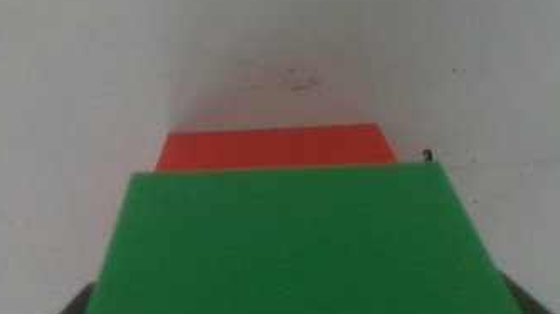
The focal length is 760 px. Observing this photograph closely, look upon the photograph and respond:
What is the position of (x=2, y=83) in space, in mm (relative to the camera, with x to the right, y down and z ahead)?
(-58, -15, 160)

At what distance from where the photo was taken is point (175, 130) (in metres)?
0.164

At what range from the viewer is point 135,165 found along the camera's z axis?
0.165m

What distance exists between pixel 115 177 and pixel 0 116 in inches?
1.06

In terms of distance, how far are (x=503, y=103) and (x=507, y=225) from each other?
0.029 meters

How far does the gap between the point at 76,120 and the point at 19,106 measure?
1.2cm

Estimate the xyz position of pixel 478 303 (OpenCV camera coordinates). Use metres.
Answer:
(0.026, 0.019, 0.099)

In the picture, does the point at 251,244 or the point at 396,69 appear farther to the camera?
the point at 396,69

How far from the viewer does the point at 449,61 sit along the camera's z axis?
0.533ft

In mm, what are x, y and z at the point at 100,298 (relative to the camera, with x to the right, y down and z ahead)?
(-23, 18, 96)

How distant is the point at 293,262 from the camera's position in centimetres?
10.4

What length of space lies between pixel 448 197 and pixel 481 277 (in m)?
0.025

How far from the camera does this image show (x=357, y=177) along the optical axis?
0.130 metres

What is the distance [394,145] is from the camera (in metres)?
0.167

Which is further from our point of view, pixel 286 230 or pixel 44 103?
pixel 44 103

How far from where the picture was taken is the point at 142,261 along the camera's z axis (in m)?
0.104

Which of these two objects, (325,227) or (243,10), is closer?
(325,227)

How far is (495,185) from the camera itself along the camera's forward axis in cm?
17.0

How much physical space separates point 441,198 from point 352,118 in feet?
0.138

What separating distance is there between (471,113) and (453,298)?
2.92 inches

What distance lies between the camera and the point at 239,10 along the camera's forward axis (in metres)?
0.157
